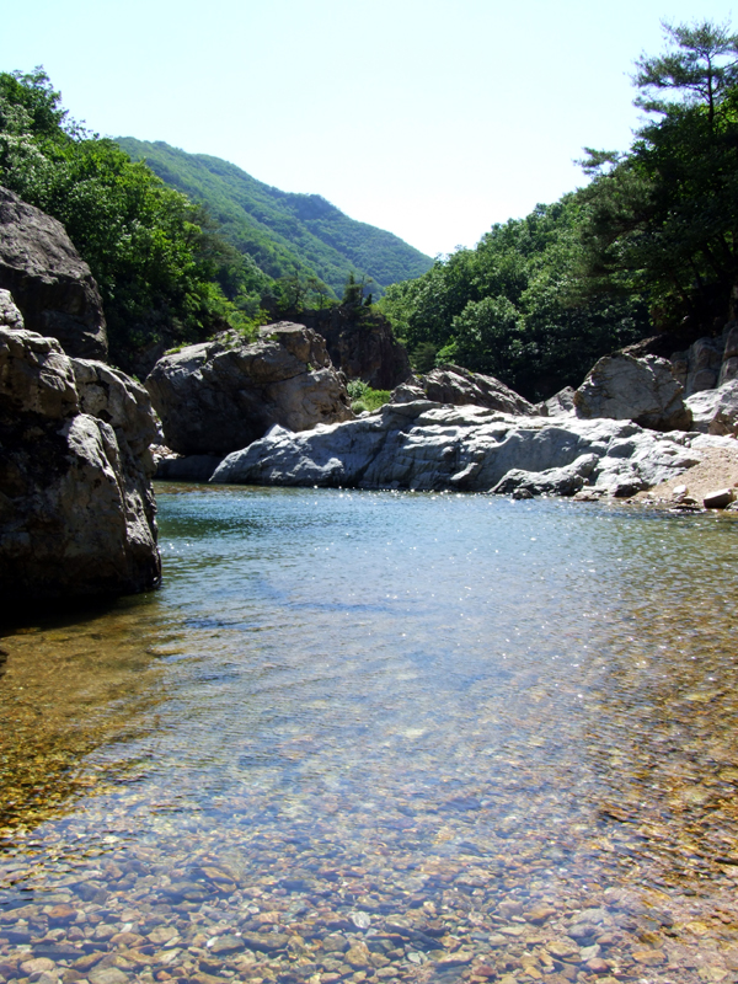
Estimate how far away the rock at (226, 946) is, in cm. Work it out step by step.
Endpoints: (207, 948), (244, 941)
Real span ≈ 12.3 cm
Span in the image = √((244 − 207)² + (948 − 941)²) = 38 px
Focal length ≈ 710 px
Depth = focal length × real span ÷ span in the image = 710 × 12.3 ÷ 38 = 229.8 cm
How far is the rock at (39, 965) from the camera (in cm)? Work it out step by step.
Endpoints: (19, 967), (55, 963)
Real span ≈ 11.4 cm
Span in the image = √((55 − 19)² + (967 − 963)²) = 36 px
Depth = focal length × real span ÷ span in the image = 710 × 11.4 ÷ 36 = 224.8 cm
